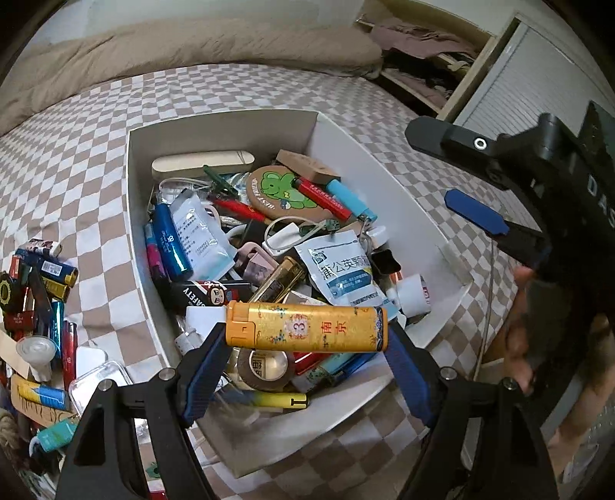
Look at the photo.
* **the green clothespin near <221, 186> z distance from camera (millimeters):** 236
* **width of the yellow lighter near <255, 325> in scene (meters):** 0.021
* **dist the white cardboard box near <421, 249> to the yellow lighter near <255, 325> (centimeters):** 21.4
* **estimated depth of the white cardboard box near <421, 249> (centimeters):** 24.4
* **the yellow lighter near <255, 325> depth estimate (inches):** 4.0
